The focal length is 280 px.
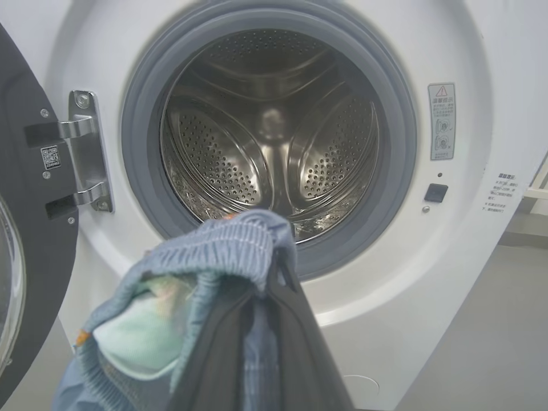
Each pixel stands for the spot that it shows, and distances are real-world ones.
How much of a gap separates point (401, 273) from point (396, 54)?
258mm

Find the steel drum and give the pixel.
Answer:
[273, 132]

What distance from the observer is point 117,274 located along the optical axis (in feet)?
1.138

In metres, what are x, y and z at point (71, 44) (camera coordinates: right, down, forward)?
(-0.180, -0.143, 0.234)

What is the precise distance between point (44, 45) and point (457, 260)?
0.482 metres

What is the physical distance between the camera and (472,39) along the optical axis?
23.6 centimetres

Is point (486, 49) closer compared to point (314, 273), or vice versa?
point (486, 49)

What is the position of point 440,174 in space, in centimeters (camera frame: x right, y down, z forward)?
(18.3, -3.3, 30.9)

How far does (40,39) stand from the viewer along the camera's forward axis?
22.1 centimetres

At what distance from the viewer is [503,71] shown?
0.245 metres

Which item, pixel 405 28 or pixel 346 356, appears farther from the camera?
pixel 346 356

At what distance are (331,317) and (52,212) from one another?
0.351 metres

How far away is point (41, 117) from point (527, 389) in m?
0.951

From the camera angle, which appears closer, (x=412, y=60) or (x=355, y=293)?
(x=412, y=60)

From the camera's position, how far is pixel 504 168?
0.288m

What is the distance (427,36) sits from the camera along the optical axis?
244mm

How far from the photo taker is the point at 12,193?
208mm

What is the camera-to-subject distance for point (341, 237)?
361mm

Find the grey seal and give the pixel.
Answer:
(142, 142)
